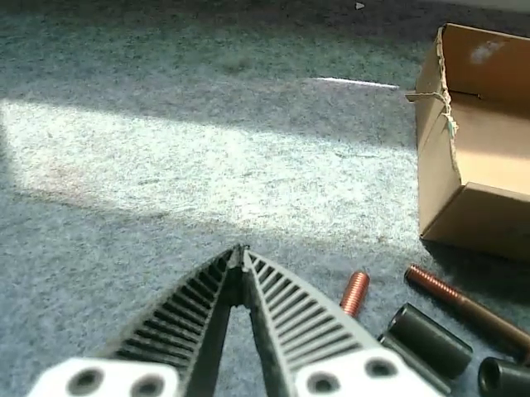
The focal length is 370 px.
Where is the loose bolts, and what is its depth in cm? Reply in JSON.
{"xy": [355, 291], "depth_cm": 19.2}
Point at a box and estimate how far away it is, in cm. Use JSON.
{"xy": [476, 190], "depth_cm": 17.8}
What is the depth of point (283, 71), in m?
0.307
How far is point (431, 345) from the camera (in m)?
0.172
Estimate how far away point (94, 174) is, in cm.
23.3
